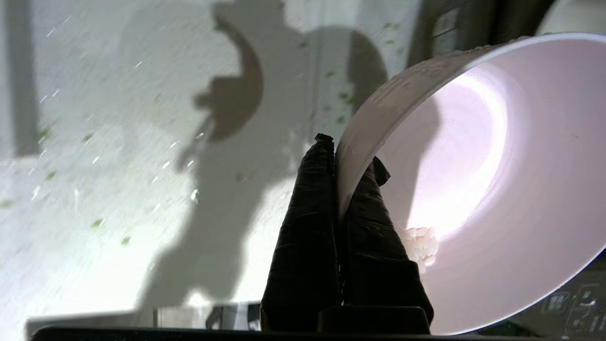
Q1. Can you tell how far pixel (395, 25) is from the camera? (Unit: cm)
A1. Pixel (395, 25) sits about 42.5 cm away.

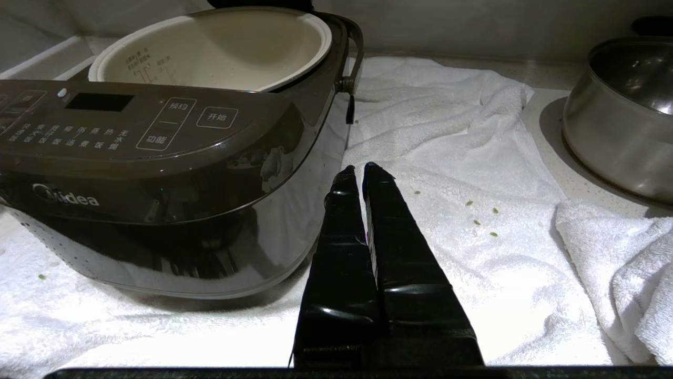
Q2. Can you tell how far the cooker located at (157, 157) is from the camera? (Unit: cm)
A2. The cooker located at (157, 157) sits about 16.2 cm away.

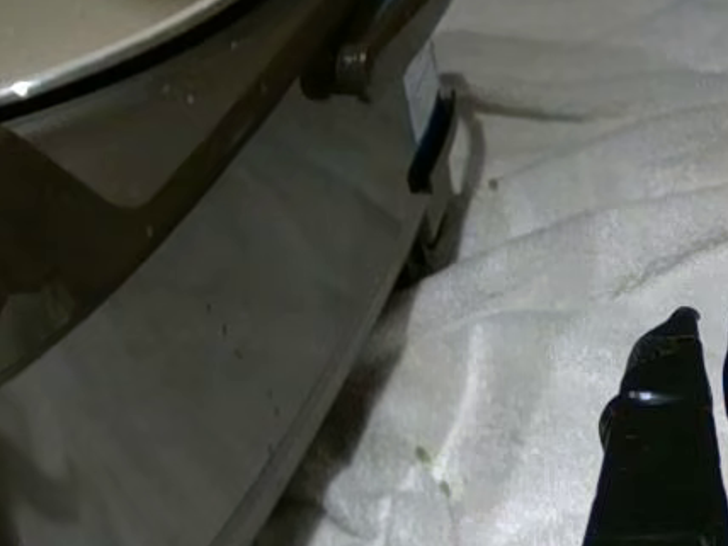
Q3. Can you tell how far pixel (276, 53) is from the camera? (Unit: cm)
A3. Pixel (276, 53) sits about 34.3 cm away.

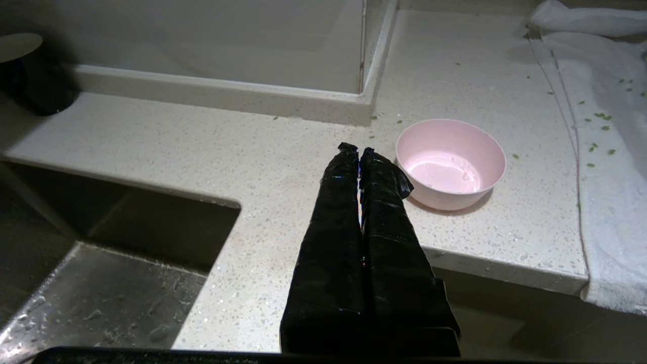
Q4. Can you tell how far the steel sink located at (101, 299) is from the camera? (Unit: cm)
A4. The steel sink located at (101, 299) sits about 58.1 cm away.

